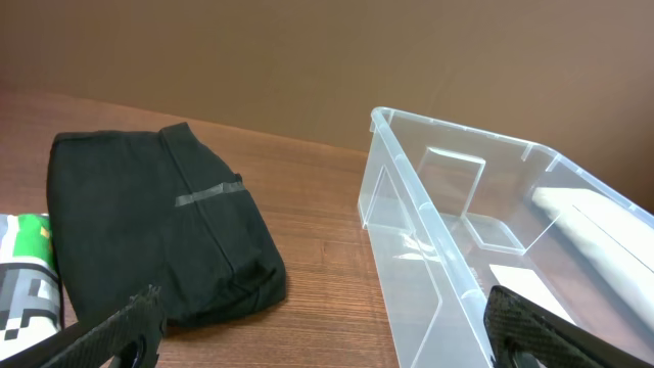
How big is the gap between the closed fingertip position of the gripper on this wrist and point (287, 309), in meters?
0.218

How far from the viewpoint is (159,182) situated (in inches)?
12.99

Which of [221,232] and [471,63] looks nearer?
[221,232]

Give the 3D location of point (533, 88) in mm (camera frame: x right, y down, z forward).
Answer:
(375, -175, 598)

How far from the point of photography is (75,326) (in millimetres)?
68

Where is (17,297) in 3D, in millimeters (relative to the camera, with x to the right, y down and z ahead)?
(-206, 75, 219)

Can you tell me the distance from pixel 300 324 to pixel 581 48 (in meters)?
0.645

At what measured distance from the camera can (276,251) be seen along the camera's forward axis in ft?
1.058

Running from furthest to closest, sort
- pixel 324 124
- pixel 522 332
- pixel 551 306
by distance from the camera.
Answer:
1. pixel 324 124
2. pixel 551 306
3. pixel 522 332

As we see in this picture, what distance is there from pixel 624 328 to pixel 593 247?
8.7cm

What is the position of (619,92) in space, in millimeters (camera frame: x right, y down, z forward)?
(546, -173, 614)

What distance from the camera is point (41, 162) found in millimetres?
387

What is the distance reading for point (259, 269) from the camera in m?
0.280

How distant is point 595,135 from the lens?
66.1 cm

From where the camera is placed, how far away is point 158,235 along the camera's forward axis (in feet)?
0.916

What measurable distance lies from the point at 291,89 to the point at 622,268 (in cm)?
50.1

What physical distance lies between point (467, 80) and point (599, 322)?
1.338ft

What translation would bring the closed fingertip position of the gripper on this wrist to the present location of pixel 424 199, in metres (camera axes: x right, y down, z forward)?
(0.073, -0.023, 0.152)

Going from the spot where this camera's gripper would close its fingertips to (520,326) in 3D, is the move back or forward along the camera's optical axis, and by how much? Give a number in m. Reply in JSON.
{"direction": "back", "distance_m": 0.017}

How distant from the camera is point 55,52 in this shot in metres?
0.514

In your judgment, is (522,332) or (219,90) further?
(219,90)

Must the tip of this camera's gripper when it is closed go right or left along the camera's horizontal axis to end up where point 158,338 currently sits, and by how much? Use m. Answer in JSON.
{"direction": "left", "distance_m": 0.047}

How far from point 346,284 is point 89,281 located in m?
0.219

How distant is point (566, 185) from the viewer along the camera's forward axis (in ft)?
1.388

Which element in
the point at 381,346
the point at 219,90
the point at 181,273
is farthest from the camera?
the point at 219,90

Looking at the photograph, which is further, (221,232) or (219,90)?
(219,90)

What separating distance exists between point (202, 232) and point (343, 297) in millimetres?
146
